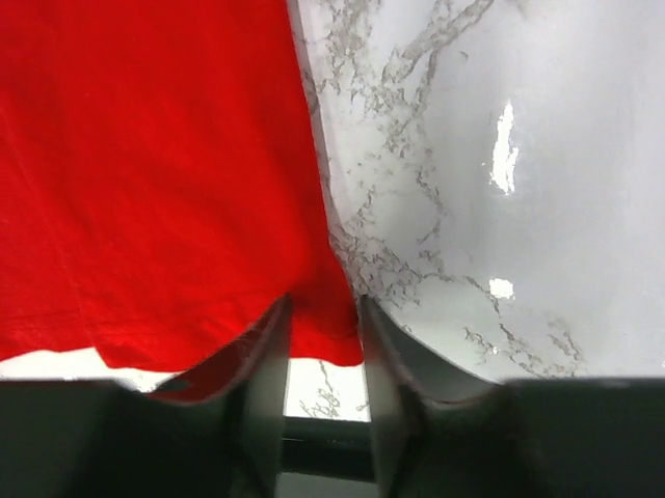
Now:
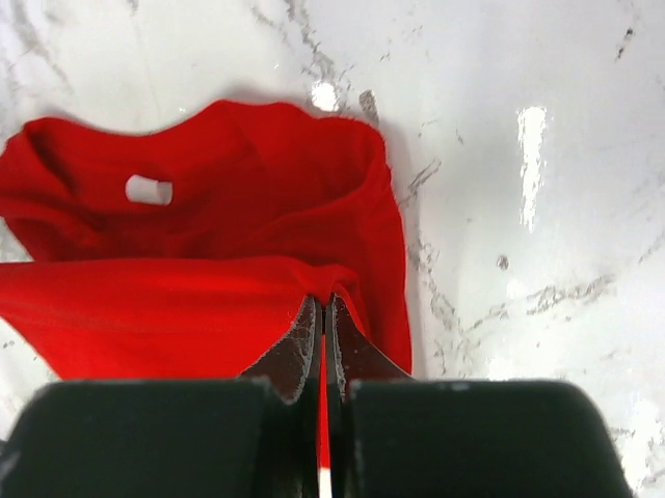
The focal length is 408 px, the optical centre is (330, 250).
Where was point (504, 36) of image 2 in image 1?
out of view
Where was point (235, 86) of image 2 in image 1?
out of view
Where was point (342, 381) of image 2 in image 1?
on the gripper
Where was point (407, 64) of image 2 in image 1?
out of view
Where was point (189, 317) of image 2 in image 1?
out of view
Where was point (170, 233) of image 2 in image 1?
out of view
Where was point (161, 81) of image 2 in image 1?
out of view
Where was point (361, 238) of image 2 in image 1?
out of view
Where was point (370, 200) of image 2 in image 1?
out of view
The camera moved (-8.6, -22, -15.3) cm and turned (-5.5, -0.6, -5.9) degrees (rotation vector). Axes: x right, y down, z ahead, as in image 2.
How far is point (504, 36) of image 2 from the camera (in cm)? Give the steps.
Same point in image 1: out of view, so can't triangulate
Estimated depth ≈ 15.0 cm
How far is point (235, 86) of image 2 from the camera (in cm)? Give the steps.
Same point in image 1: out of view, so can't triangulate
Estimated depth ≈ 19.2 cm
